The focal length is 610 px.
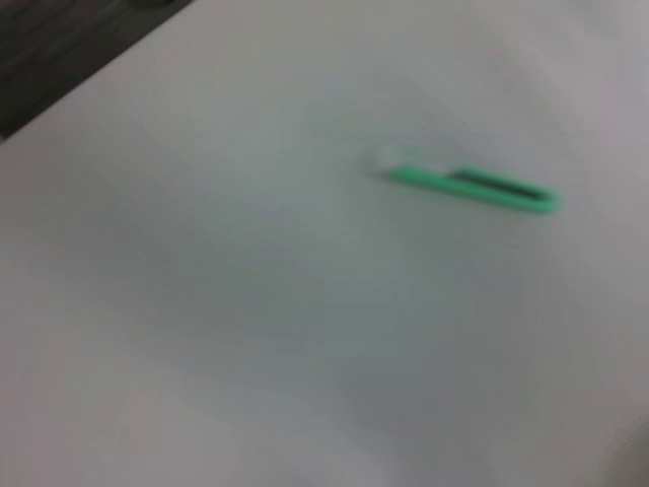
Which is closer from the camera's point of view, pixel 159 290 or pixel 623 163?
pixel 159 290

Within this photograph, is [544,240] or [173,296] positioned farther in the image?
[544,240]

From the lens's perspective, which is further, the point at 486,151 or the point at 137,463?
the point at 486,151

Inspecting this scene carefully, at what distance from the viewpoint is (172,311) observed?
273 mm

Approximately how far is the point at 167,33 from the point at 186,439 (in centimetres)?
19.9

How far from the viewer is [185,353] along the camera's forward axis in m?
0.27

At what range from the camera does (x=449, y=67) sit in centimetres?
39.0

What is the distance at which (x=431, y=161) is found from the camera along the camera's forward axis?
360mm

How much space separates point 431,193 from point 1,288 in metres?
0.22

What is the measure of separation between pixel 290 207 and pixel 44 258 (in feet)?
0.38

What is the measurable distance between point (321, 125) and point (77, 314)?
15.9 centimetres

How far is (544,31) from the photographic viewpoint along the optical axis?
17.26 inches

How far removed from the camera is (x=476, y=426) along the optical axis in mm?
314

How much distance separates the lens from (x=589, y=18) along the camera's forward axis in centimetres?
46.4

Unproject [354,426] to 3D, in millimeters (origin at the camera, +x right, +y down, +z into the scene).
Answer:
(11, 85, 288)

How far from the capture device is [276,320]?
29.0 cm

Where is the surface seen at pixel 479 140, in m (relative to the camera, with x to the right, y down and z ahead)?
(0.091, -0.065, 0.381)

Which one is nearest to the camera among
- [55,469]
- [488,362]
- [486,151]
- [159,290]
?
[55,469]

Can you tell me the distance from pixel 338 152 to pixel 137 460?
0.18m

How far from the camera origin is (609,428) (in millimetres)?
348

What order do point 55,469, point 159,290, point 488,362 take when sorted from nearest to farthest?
point 55,469 < point 159,290 < point 488,362

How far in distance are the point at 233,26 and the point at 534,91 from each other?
0.21m

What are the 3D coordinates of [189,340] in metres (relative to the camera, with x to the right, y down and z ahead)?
(-0.063, 0.042, 0.271)
